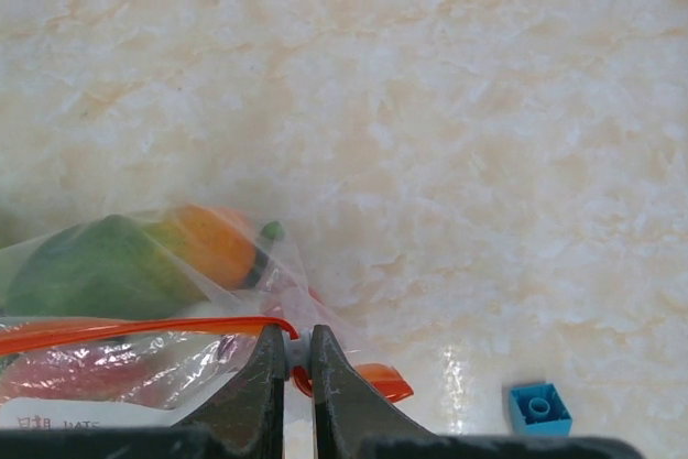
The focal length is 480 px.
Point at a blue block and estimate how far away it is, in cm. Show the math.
Pixel: (538, 412)
Opposite edges: (509, 410), (566, 410)
Size in the image = 566 - 509 = 57 px
Physical size: about 3.7 cm
Distance from the camera = focal length * physical size / size in the image = 480 * 3.7 / 57 = 31.2 cm
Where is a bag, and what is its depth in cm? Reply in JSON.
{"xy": [23, 340], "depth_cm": 15.3}
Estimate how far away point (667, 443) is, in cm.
33.6
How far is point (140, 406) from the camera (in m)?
0.154
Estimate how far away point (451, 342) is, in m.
0.359
